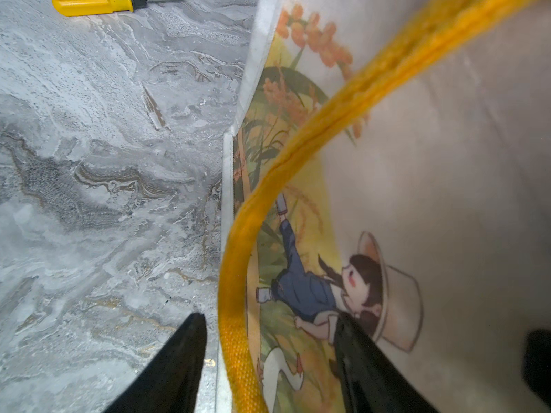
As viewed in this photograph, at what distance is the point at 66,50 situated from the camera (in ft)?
0.752

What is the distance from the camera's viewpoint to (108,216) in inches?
8.20

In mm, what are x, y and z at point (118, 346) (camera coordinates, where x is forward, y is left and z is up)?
(190, 127, -106)

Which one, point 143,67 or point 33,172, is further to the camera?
point 143,67

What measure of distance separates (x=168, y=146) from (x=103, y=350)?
0.581 feet

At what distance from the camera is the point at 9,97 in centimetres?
20.4

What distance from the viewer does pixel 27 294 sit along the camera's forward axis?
17.9cm

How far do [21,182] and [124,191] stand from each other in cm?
7.8

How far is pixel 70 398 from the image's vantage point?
0.175m

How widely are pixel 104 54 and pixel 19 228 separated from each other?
18.1cm

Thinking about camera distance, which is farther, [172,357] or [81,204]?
[81,204]

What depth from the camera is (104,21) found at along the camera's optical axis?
0.249 meters

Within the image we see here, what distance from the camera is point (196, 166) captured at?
24.4cm

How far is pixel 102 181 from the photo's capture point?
213mm

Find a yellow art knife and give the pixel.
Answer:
[92,6]

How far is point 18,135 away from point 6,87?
4.8 cm

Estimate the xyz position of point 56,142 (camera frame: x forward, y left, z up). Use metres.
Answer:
(0.208, 0.203, 0.056)

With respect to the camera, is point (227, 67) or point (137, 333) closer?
point (137, 333)
